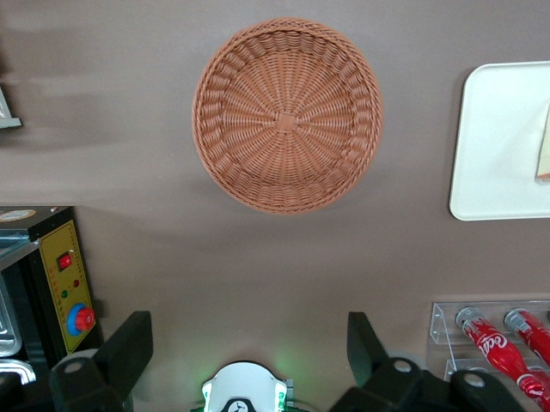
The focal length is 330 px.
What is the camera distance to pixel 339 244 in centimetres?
63.3

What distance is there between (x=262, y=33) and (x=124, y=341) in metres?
0.471

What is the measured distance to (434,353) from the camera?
27.89 inches

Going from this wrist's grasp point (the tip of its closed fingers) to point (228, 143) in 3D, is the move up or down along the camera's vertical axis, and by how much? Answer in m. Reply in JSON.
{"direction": "up", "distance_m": 0.166}

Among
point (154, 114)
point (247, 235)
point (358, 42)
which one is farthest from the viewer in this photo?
point (247, 235)

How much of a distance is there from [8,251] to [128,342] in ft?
1.605

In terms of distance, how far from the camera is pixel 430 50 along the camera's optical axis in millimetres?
526

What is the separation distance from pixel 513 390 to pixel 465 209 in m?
0.431

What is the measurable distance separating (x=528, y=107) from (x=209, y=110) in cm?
52.6

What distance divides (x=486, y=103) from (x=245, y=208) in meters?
0.446

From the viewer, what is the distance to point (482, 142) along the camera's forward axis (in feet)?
1.864

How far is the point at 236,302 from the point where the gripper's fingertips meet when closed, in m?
0.535

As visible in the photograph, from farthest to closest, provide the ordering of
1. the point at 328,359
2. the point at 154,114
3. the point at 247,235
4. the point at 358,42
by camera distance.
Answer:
the point at 328,359, the point at 247,235, the point at 154,114, the point at 358,42

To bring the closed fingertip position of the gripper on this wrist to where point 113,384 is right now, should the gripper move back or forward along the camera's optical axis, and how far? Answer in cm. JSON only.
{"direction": "back", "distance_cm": 4.9}

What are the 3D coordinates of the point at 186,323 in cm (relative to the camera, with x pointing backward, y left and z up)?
(-69.4, 19.1, -23.6)

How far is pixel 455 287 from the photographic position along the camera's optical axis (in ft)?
2.164

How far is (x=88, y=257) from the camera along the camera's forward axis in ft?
2.131

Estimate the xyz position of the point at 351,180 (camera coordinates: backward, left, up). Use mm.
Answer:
(-549, -123, 49)

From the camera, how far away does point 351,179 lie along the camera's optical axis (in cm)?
54.9

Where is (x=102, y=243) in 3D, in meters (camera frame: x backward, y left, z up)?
(-0.639, 0.337, -0.063)

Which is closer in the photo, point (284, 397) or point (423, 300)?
point (423, 300)

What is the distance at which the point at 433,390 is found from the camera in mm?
100

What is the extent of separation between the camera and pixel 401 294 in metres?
0.666

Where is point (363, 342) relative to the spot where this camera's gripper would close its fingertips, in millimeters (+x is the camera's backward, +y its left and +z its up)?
(44, -43, 5)

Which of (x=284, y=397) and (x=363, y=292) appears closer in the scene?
(x=363, y=292)

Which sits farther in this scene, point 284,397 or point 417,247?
point 284,397

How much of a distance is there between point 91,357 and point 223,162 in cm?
46.6
